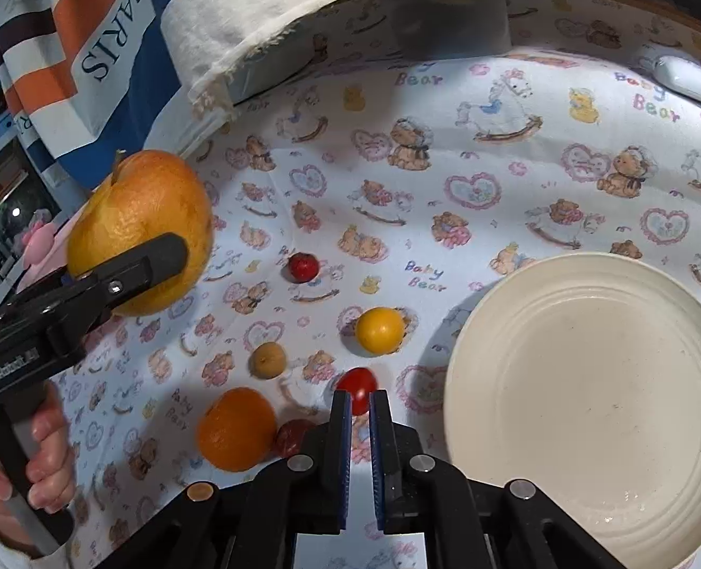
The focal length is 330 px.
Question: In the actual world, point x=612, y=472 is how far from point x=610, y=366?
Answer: 2.4 inches

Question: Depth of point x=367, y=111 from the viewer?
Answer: 7.1 inches

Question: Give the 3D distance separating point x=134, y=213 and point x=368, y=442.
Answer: 6.3 inches

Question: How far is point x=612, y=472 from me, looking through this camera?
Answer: 3.9 inches

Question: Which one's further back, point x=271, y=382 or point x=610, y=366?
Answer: point x=271, y=382

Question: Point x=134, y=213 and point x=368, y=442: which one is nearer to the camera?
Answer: point x=134, y=213

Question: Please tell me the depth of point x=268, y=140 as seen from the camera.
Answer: 9.2 inches

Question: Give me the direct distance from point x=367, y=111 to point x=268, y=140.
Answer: 3.6 inches

